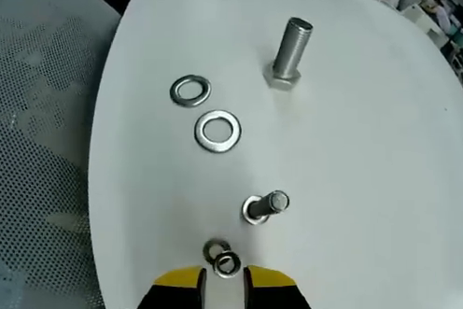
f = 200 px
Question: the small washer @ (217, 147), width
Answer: 4 cm

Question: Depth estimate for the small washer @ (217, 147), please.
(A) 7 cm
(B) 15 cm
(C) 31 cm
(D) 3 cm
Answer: (B)

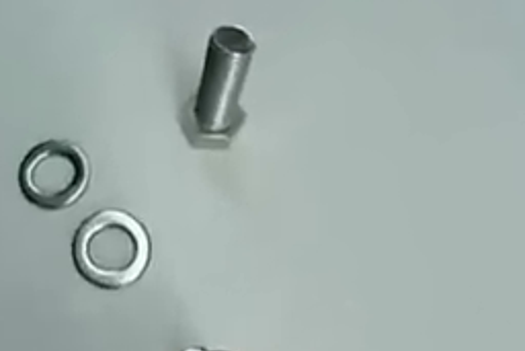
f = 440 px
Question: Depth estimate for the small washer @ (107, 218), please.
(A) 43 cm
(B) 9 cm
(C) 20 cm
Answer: (C)

